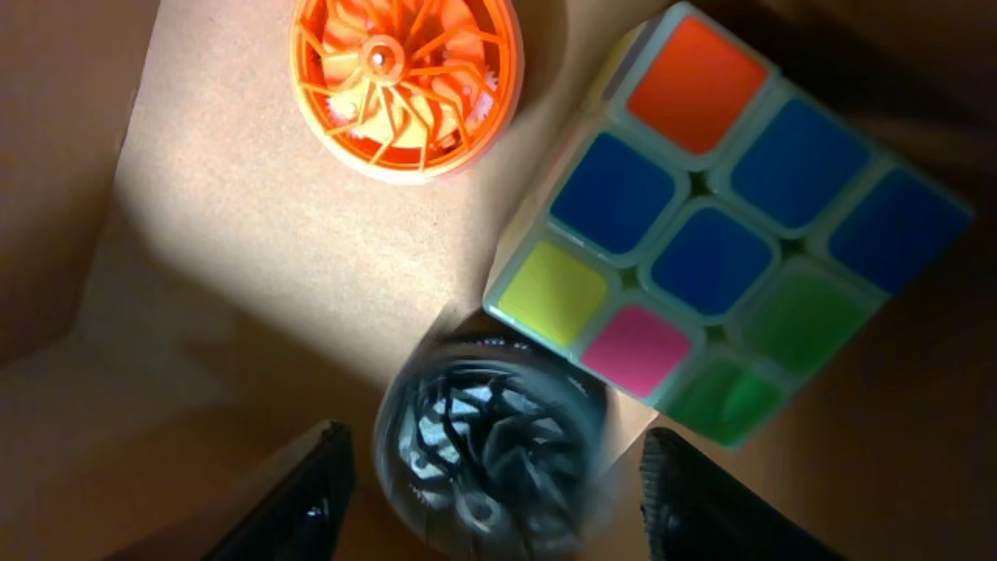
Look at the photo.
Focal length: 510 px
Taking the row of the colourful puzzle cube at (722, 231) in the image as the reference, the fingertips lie below it.
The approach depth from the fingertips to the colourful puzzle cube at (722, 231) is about 1 cm.
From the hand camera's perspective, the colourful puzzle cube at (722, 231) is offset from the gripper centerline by 4 cm up.
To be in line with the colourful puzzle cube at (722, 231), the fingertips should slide 4 cm to the right.
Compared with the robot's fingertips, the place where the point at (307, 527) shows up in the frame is lower.
